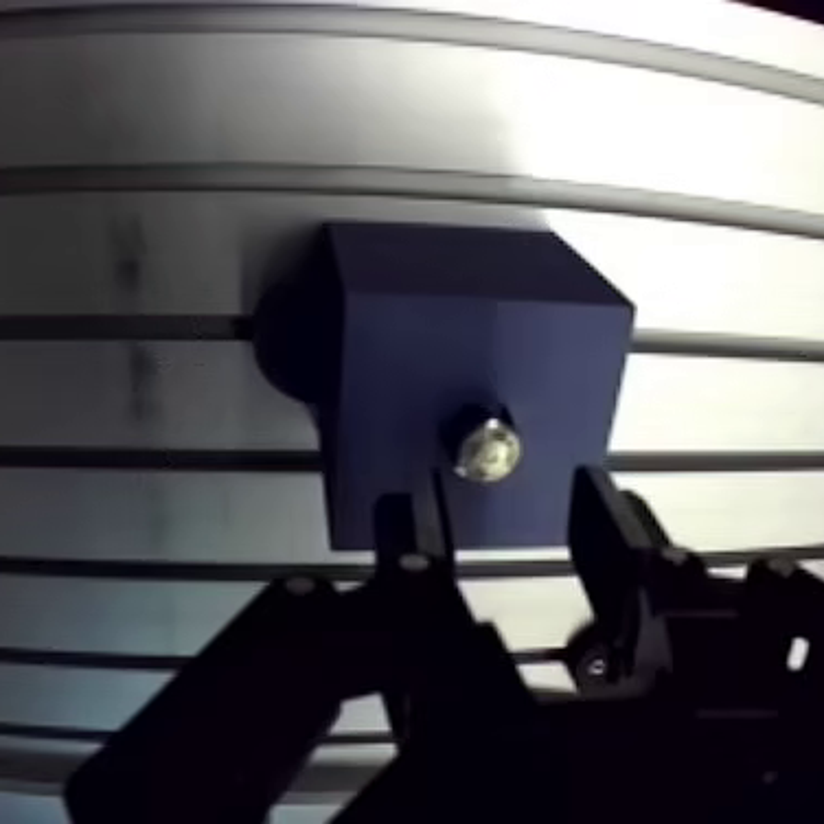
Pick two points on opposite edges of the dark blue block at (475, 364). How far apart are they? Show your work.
Actual size ≈ 9.3 cm
Opposite edges: (473, 229), (478, 544)
Size in pixels = √((478 - 473)² + (544 - 229)²) = 315 px
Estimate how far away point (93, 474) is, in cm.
29.3
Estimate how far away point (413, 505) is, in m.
0.160
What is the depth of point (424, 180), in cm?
26.1
